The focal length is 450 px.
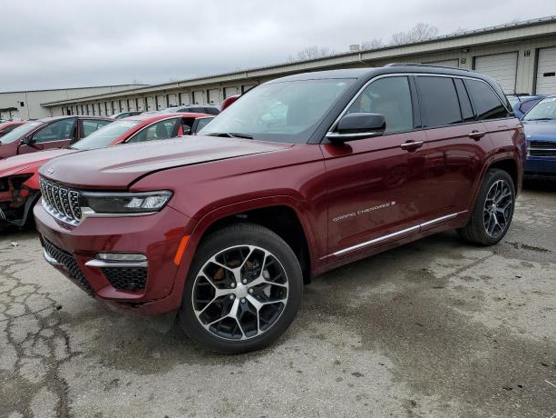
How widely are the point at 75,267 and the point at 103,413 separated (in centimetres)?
84

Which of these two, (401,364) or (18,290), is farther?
(18,290)

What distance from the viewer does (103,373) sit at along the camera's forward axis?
2729 mm

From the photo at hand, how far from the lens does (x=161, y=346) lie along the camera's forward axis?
9.88 ft

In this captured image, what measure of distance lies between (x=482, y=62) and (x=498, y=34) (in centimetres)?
147

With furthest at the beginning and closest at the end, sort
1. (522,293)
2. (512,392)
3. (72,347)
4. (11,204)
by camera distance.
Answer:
(11,204), (522,293), (72,347), (512,392)

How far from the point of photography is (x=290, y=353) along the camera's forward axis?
2.88 meters

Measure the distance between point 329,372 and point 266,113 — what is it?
83.3 inches

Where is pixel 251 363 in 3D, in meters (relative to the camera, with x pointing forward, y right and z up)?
(2.78, -0.16, -0.96)

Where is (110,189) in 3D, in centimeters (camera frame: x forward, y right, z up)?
(248, -92, 11)

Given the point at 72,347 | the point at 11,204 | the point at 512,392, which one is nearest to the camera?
the point at 512,392

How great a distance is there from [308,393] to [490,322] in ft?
5.07

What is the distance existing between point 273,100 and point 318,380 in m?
2.32

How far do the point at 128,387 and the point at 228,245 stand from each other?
985 mm

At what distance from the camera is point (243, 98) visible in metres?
4.32

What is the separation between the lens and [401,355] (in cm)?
282

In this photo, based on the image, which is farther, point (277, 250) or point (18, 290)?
point (18, 290)

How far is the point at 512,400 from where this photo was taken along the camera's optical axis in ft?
7.80

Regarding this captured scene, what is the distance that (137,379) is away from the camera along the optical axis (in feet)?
8.71

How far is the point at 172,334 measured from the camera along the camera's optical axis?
316cm

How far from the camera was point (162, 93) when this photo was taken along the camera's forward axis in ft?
141

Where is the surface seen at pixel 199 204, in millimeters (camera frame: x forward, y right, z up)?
(2531, -438, 28)
